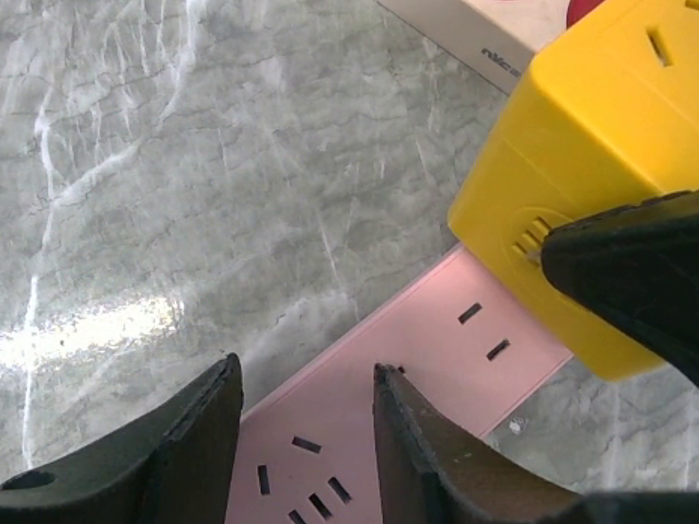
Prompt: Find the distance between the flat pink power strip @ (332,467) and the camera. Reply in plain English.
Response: About 14.7 centimetres.

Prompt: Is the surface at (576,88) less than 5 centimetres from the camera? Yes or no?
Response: no

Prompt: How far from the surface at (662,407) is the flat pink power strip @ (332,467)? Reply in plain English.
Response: About 12.3 centimetres apart.

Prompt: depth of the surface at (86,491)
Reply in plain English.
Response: It's 6.4 centimetres away.

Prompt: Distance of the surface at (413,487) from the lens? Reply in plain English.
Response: Somewhere near 8.0 centimetres.

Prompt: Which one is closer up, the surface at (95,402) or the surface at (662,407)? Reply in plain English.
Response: Closer: the surface at (95,402)

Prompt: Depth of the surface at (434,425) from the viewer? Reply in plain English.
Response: About 10.0 centimetres from the camera.

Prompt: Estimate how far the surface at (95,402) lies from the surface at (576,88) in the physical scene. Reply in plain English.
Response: Around 14.4 centimetres.

